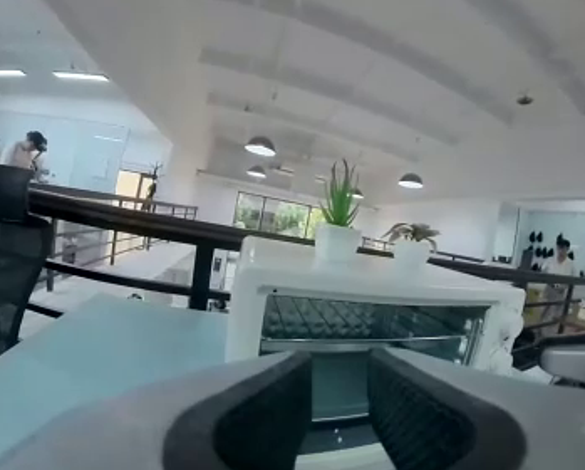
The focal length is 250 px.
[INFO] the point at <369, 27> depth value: 2.58 metres
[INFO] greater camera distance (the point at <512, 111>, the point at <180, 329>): the point at <512, 111>
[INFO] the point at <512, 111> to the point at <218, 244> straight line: 4.86 metres
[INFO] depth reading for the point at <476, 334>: 0.30 metres
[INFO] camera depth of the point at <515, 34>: 1.72 metres
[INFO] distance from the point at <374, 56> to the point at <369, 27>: 0.52 metres
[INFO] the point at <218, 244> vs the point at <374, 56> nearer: the point at <218, 244>
